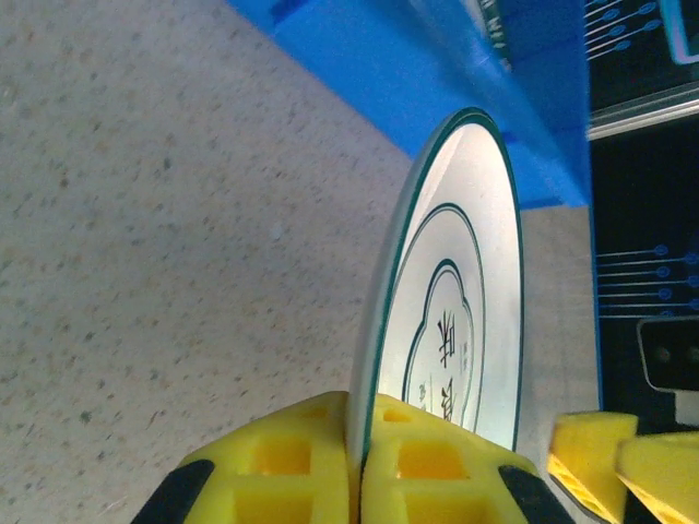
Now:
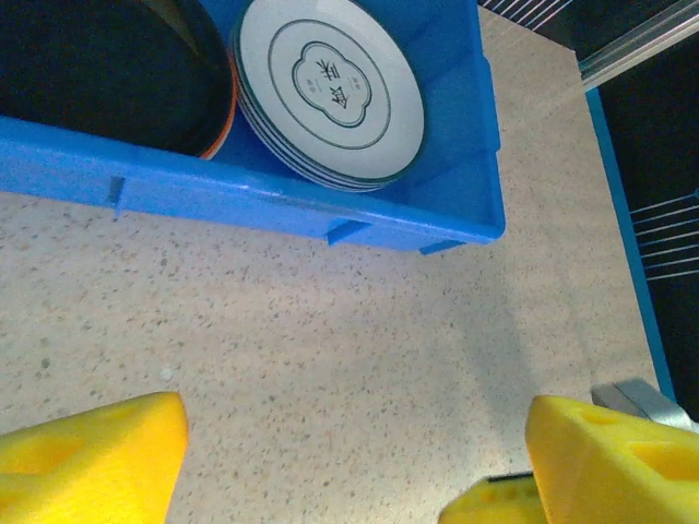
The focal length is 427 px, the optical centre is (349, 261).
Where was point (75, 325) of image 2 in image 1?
[204, 136]
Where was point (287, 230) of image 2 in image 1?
[399, 137]
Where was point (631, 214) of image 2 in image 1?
[597, 258]
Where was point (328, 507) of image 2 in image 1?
hidden
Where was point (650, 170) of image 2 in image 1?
[621, 222]
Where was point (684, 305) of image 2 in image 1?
[627, 343]
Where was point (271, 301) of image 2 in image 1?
[370, 202]
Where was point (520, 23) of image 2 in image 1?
hidden
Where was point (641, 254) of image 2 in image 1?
[599, 293]
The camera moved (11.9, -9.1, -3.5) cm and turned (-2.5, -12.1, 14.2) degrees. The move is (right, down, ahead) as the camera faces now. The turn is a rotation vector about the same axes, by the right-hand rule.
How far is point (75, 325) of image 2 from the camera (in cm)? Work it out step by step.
In image 1: (204, 136)
Lens distortion: small
Corrected for the turn = (204, 136) rotated by (2.5, 12.1, -14.2) degrees = (270, 150)
Shift in x = 270 - 75 = 195 px
Pixels from centre = 270 - 349 = -79 px
Depth = (focal length * move right - pixels from centre * move ahead) / shift = (427 * 11.9 - (-79) * (-3.5)) / 195 = (5081.3 - 276.5) / 195 = 4804.8 / 195 = 24.6 cm
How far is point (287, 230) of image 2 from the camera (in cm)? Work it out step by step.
In image 1: (399, 137)
Lens distortion: small
Corrected for the turn = (399, 137) rotated by (2.5, 12.1, -14.2) degrees = (458, 91)
Shift in x = 458 - 287 = 171 px
Pixels from centre = 458 - 349 = 109 px
Depth = (focal length * move right - pixels from centre * move ahead) / shift = (427 * 11.9 - 109 * (-3.5)) / 171 = (5081.3 - (-381.5)) / 171 = 5462.8 / 171 = 31.9 cm
